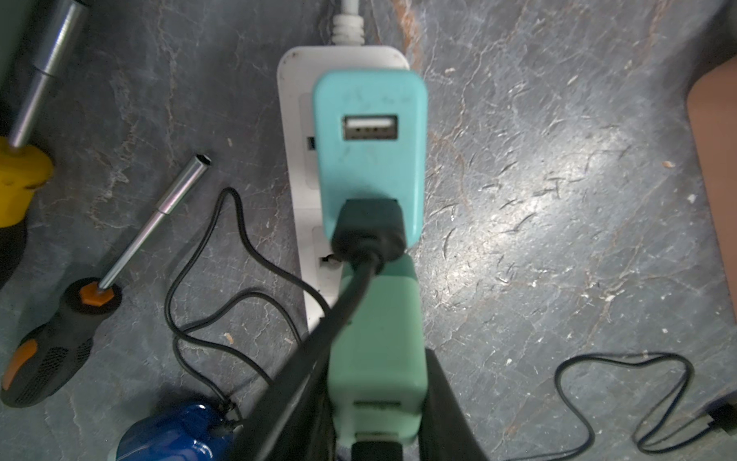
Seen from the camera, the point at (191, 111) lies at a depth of 5 inches.
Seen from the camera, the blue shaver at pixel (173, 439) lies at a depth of 7 inches.
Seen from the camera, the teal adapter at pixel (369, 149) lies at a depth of 3 inches.
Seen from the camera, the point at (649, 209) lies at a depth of 5 inches.
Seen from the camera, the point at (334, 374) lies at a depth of 3 inches.
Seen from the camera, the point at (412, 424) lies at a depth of 3 inches.
